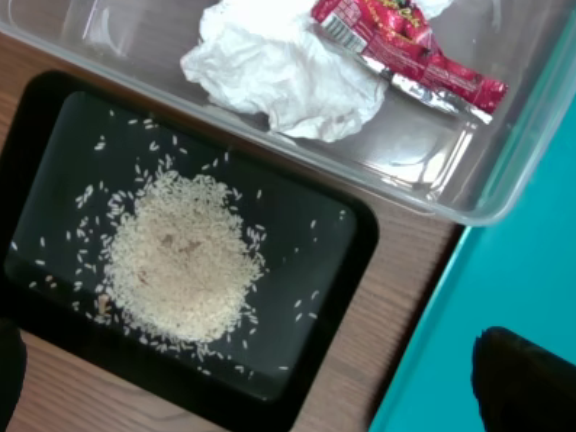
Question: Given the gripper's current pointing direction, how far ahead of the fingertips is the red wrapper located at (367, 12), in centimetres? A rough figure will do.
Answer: 26 cm.

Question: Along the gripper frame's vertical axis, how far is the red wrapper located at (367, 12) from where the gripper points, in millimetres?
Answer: 35 mm up.

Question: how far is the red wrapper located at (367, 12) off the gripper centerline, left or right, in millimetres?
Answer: 77 mm right.

